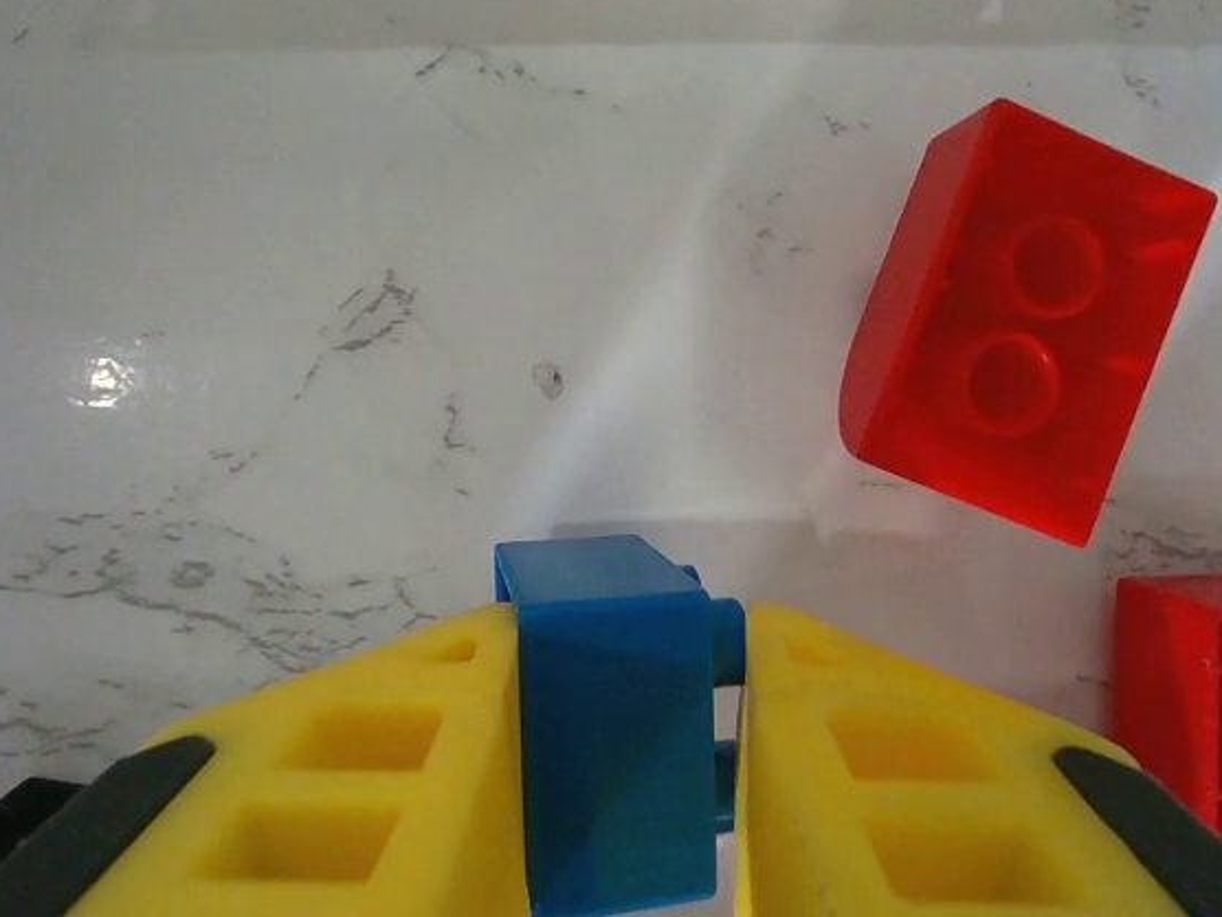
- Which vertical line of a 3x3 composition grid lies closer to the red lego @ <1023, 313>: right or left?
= right
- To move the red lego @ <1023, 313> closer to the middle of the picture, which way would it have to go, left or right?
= left
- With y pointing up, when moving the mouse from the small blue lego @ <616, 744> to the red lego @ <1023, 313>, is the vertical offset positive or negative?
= positive
